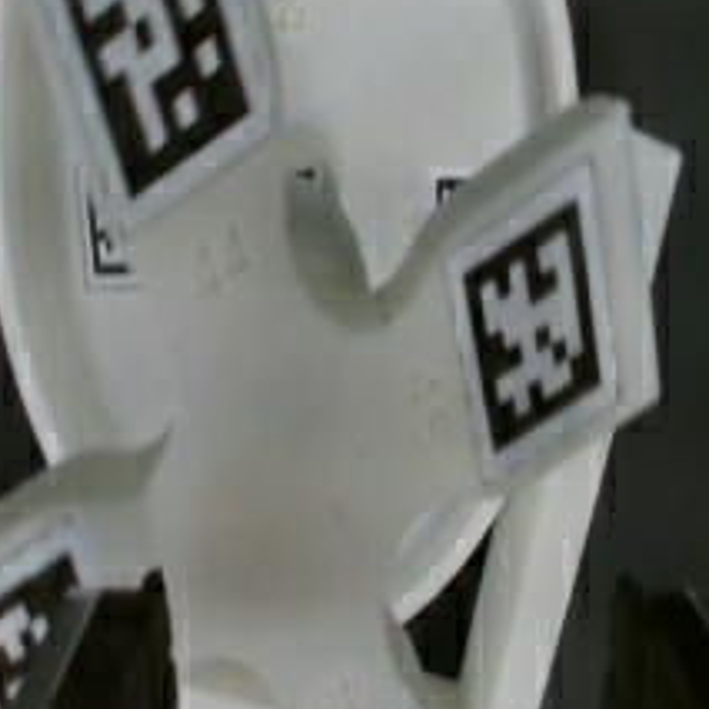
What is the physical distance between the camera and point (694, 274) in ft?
0.70

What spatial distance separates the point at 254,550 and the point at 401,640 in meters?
0.03

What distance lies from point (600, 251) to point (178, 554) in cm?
7.6

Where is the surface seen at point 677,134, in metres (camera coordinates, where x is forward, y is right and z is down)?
(0.201, 0.124, -0.047)

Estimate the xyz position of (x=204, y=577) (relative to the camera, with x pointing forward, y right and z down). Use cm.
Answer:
(9.1, -2.6, 2.2)

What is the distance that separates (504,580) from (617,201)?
0.15 m

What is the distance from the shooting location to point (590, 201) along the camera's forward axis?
0.09 meters

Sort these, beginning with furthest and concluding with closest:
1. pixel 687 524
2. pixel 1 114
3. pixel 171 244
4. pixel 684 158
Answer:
pixel 687 524 > pixel 684 158 > pixel 1 114 > pixel 171 244

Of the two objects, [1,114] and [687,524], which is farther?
[687,524]

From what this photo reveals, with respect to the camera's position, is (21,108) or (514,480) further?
(21,108)

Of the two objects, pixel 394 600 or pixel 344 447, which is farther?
pixel 394 600

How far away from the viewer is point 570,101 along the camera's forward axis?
18.5cm

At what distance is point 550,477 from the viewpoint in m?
0.20

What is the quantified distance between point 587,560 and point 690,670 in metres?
0.18

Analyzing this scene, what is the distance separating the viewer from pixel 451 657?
0.800 ft

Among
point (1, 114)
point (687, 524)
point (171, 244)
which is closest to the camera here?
point (171, 244)

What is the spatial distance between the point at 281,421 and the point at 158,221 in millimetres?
26

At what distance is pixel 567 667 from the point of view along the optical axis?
250mm

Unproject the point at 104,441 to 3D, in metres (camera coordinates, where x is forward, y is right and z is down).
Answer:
(0.208, -0.098, 0.019)

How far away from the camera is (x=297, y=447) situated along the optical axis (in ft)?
0.29

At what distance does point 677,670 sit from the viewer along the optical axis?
0.224 feet

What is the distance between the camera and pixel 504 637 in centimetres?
21.4

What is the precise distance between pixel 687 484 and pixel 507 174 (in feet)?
0.65
